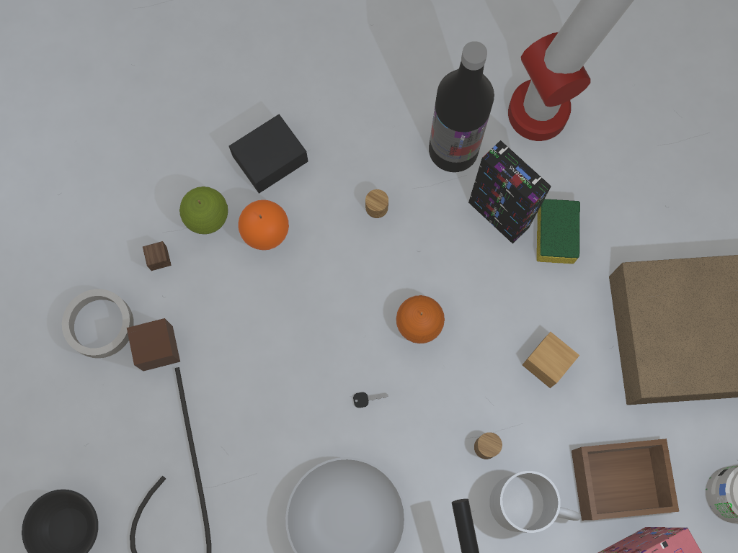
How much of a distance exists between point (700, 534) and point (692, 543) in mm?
191

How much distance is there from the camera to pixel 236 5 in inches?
58.40

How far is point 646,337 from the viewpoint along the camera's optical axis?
1267 mm

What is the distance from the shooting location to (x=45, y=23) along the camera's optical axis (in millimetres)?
1476

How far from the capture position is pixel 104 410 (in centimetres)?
132.1

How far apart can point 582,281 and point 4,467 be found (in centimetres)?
86.0

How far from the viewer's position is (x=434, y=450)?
4.282 feet

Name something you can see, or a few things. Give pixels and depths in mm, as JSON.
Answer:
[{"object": "box", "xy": [269, 153], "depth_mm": 1373}]

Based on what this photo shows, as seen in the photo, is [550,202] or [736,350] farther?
[550,202]

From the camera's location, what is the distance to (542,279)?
1368 millimetres

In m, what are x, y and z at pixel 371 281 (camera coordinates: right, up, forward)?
(0.004, -0.007, 1.368)

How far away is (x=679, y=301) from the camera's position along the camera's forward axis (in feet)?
4.197

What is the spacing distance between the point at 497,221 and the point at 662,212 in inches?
9.97

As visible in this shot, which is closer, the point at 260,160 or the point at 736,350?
the point at 736,350

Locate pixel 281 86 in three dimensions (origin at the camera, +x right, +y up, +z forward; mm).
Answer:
(-135, 295, 1447)

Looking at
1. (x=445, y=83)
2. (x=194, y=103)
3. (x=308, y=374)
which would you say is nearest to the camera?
(x=445, y=83)

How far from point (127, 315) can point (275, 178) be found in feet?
0.964

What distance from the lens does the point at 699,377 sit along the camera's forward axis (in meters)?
1.252
